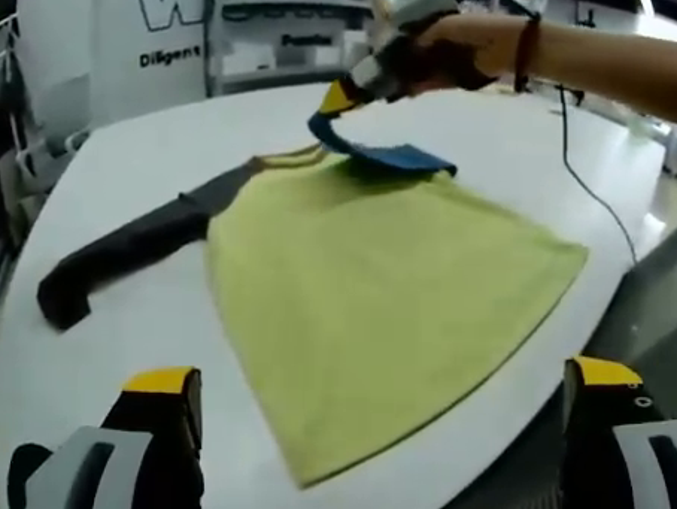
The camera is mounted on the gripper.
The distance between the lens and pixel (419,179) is 431 mm.
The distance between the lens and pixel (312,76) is 2535 mm.
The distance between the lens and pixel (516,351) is 211 mm.
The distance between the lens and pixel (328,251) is 309 mm.
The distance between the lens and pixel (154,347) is 217 mm.
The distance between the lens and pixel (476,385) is 194 mm.
